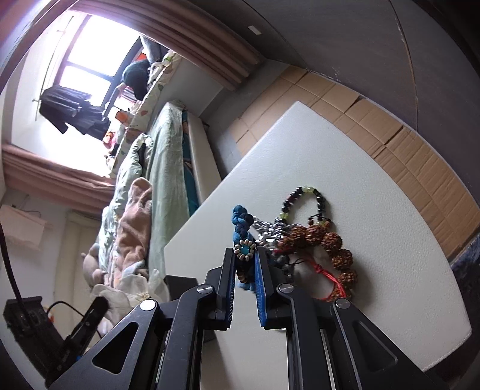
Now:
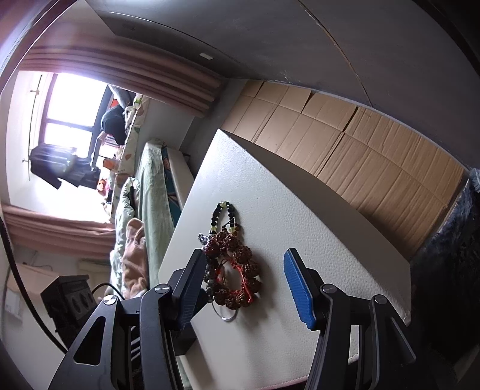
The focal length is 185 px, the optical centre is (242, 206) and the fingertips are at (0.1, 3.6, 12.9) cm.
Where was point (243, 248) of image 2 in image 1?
[348, 253]
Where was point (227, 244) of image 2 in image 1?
[332, 245]
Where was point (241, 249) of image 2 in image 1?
[347, 254]
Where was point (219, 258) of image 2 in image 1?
[293, 256]
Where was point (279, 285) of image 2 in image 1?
[376, 300]
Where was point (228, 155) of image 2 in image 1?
[315, 133]
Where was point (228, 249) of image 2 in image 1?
[329, 250]
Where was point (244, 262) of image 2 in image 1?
[347, 269]
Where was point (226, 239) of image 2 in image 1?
[330, 238]
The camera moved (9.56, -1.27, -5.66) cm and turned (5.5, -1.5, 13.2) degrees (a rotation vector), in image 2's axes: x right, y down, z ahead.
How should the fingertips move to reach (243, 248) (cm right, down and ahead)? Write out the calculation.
Same point in image 1: (348, 253)
Lens distortion: too large to triangulate
Depth by eye ≈ 17.9 cm
Right of the camera = (x - centre x) · depth / focal length = (243 - 242) · 17.9 / 185 = 0.1 cm
Down from the camera = (y - centre y) · depth / focal length = (248 - 206) · 17.9 / 185 = 4.1 cm
From the fingertips = (right, down, depth) - fingertips = (0.1, 4.1, 17.9) - (0.1, 3.6, 12.9) = (0.0, 0.5, 5.0) cm
Between the fingers? no
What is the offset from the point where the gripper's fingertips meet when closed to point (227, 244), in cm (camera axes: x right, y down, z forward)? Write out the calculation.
Same point in image 1: (332, 245)
Lens distortion: noticeable, but triangulation still works here
Corrected for the turn = (332, 245) rotated by (-5.5, 1.5, -13.2) degrees = (349, 241)
Parallax in x = 349 - 227 = 122 px
Pixels from centre = 349 - 242 = 107 px
Depth = (focal length · move right - pixels from centre · move ahead) / parallax = (185 · 9.56 - 107 · (-5.66)) / 122 = (1768.6 - (-605.62)) / 122 = 2374.22 / 122 = 19.5 cm
Right of the camera = (x - centre x) · depth / focal length = (227 - 242) · 19.5 / 185 = -1.6 cm
Down from the camera = (y - centre y) · depth / focal length = (244 - 206) · 19.5 / 185 = 4.0 cm
From the fingertips = (right, down, depth) - fingertips = (-1.6, 4.0, 19.5) - (0.1, 3.6, 12.9) = (-1.7, 0.4, 6.6) cm
Between the fingers? no
